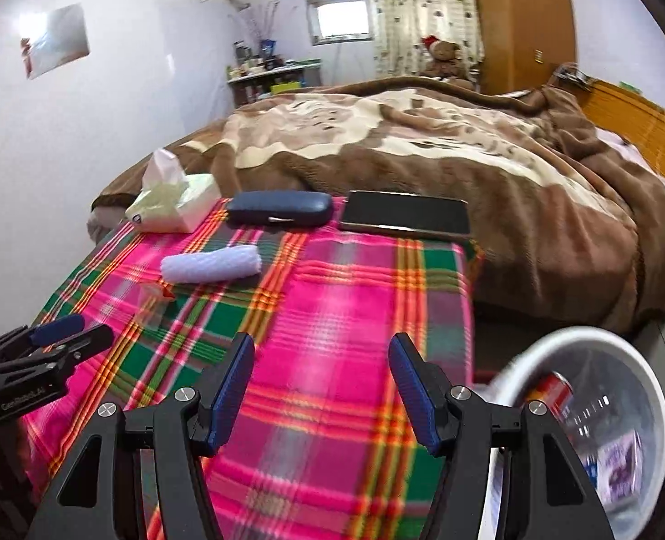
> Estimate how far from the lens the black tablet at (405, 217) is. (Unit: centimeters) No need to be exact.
About 31 centimeters.
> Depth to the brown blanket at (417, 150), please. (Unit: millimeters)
Depth: 574 millimeters.
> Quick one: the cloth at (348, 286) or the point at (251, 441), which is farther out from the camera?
The cloth at (348, 286) lies farther out.
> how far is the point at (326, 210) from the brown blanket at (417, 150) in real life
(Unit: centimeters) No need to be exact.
I'd say 38 centimeters.
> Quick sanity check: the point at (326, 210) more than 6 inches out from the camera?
Yes.
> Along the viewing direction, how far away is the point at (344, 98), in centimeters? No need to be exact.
The camera is 116 centimeters from the point at (344, 98).
